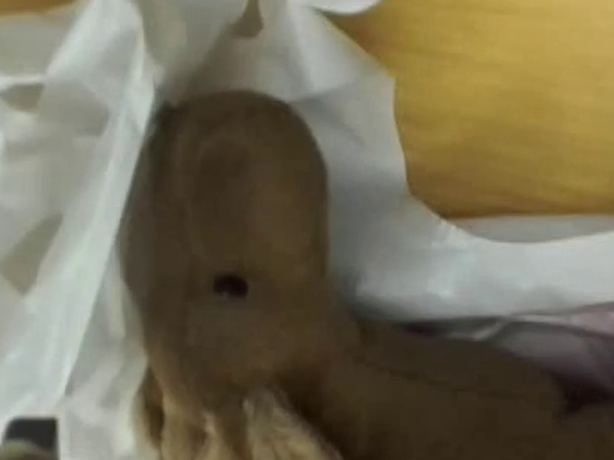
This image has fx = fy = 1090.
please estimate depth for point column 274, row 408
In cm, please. 22.8 cm.
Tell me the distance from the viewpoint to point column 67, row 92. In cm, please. 22.4 cm.
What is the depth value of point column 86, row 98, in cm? 22.5 cm.
